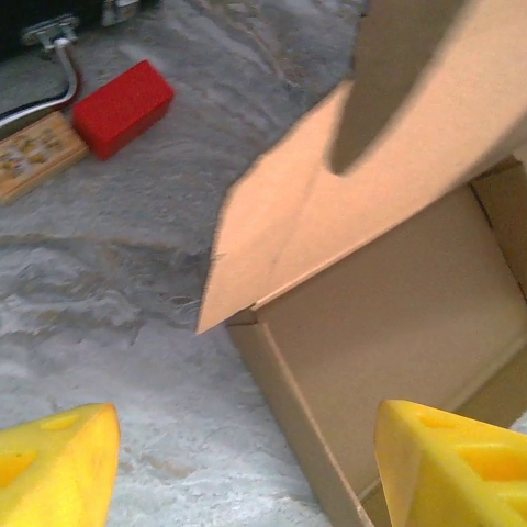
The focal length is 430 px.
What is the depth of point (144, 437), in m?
0.26
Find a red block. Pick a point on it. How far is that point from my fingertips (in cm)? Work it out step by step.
Where the fingertips would meet: pixel (245, 426), depth ≈ 9.3 cm
Red block: pixel (113, 115), depth ≈ 25.8 cm
Ahead = object depth - fingertip depth = 25.8 - 9.3 = 16.5 cm
Right of the fingertips ≈ -7.7 cm
Down from the fingertips ≈ -12.4 cm
Total distance = sqrt(ahead^2 + right^2 + down^2) = sqrt(16.5^2 + (-7.7)^2 + (-12.4)^2) = 22.0 cm
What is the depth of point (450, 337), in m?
0.37
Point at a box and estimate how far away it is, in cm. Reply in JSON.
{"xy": [391, 262], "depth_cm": 35.8}
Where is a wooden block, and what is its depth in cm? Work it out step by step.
Position in the image: (12, 167)
Edges: (14, 133), (42, 180)
Apparent span = sqrt((42 - 14)^2 + (180 - 133)^2) = 55 px
Physical span ≈ 3.2 cm
Depth = focal length * physical span / apparent span = 430 * 3.2 / 55 = 25.0 cm
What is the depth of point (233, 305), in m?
0.23
